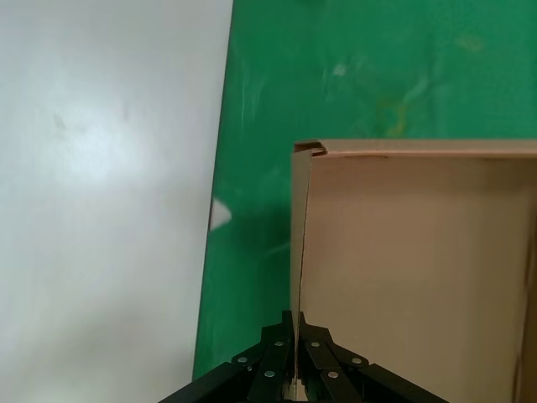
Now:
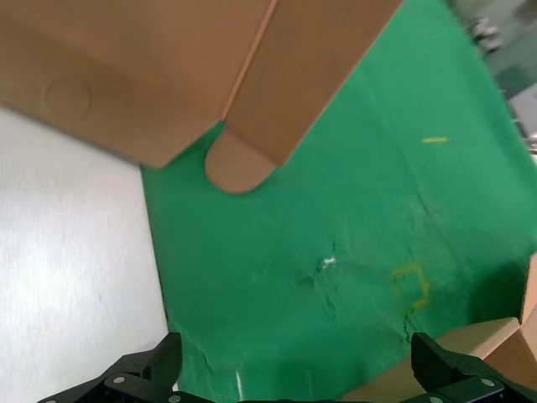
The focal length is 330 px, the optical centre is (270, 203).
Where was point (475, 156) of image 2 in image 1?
[498, 50]
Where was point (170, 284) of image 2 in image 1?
out of view
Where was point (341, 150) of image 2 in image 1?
out of view
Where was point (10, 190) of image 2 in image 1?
out of view
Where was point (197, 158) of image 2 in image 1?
out of view
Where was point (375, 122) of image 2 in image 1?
out of view
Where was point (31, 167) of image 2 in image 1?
out of view
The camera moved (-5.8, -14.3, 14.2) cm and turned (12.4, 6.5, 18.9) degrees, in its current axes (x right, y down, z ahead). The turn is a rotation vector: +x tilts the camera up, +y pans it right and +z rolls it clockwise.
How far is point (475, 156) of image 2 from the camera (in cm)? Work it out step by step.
In image 1: (498, 50)
Lens distortion: small
Corrected for the turn = (498, 50) rotated by (-12.4, -6.5, -18.9) degrees = (389, 86)
Disparity in x = 389 - 475 = -86 px
Pixels from centre = 389 - 270 = 119 px
Depth = (focal length · move right - pixels from centre · move ahead) / disparity = (330 · (-5.8) - 119 · 14.2) / (-86) = (-1914 - 1689.8) / (-86) = -3603.8 / (-86) = 41.9 cm
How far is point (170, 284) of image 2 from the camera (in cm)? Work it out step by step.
In image 1: out of view, so can't triangulate
Depth ≈ 18.5 cm
